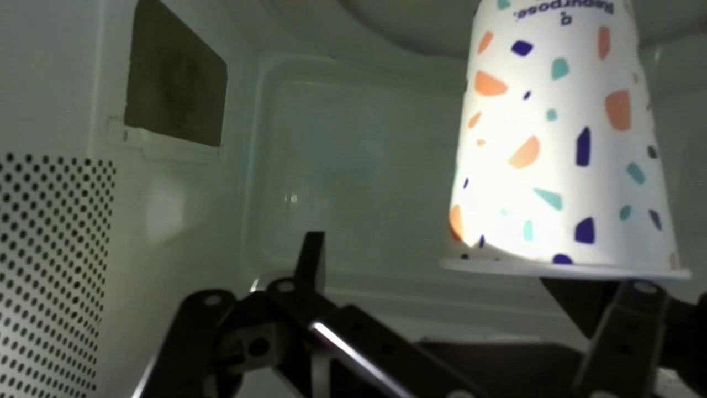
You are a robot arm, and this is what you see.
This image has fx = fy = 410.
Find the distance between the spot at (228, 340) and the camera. 9.8cm.
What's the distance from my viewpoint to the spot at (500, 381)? 8.2cm.
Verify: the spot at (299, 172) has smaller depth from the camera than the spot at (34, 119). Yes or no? No.
